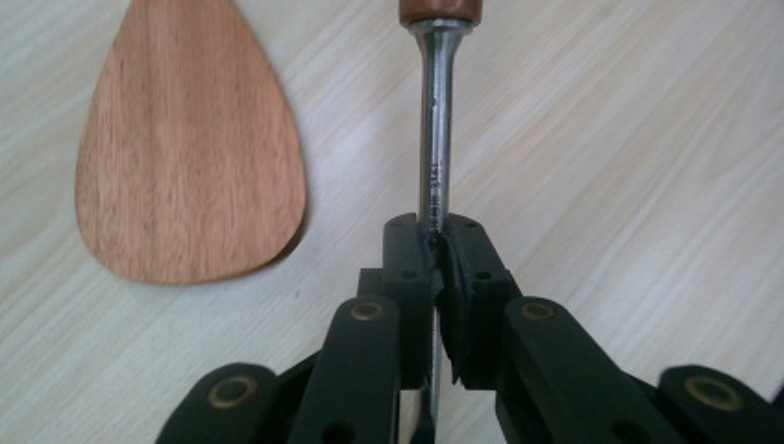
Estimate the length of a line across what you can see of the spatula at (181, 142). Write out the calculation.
Real size: about 7.5 cm
Edge pixels: (80, 142), (300, 142)
Apparent size = 300 - 80 = 220 px
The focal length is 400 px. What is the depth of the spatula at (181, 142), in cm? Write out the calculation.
Distance from the camera = focal length * real size / apparent size = 400 * 7.5 / 220 = 13.6 cm
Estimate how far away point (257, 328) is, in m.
0.14
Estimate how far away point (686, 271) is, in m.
0.16
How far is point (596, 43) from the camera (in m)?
0.17
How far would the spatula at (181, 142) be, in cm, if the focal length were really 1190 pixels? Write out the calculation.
Distance from the camera = focal length * real size / apparent size = 1190 * 7.5 / 220 = 40.6 cm
